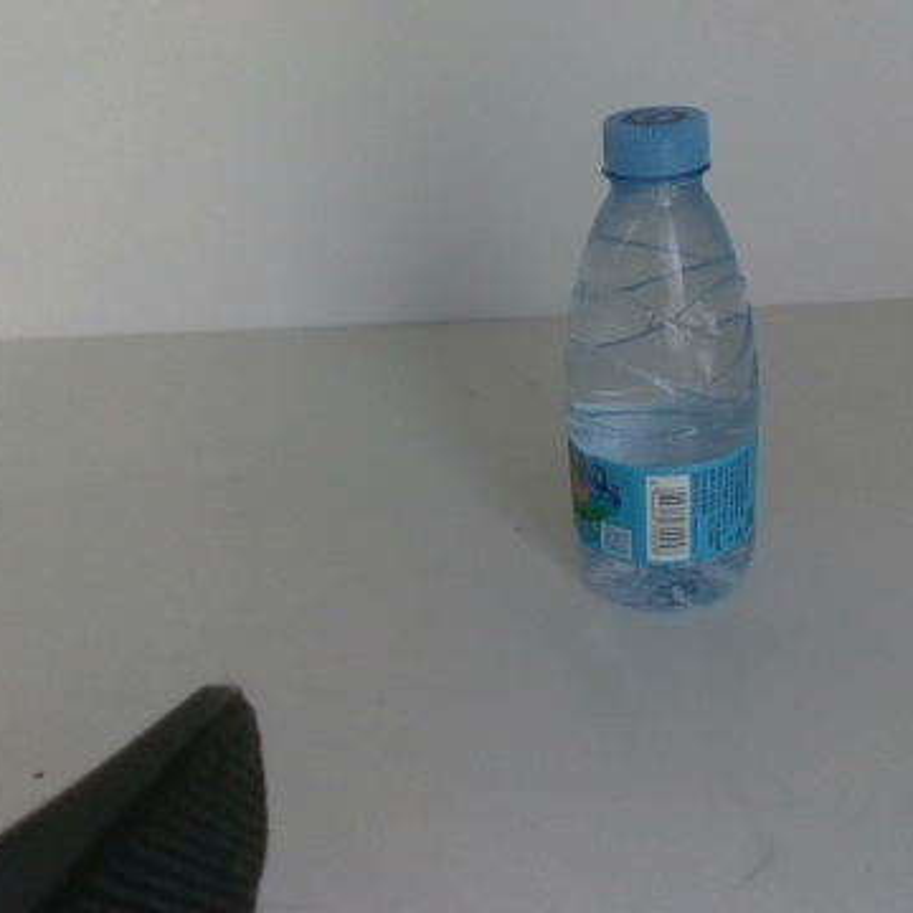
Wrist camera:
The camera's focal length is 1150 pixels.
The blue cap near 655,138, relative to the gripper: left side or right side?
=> Right
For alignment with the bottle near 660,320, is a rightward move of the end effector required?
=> Yes
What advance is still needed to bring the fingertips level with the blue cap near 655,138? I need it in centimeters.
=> Approx. 23.4 cm
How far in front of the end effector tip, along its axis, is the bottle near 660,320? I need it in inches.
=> Approx. 9.6 in
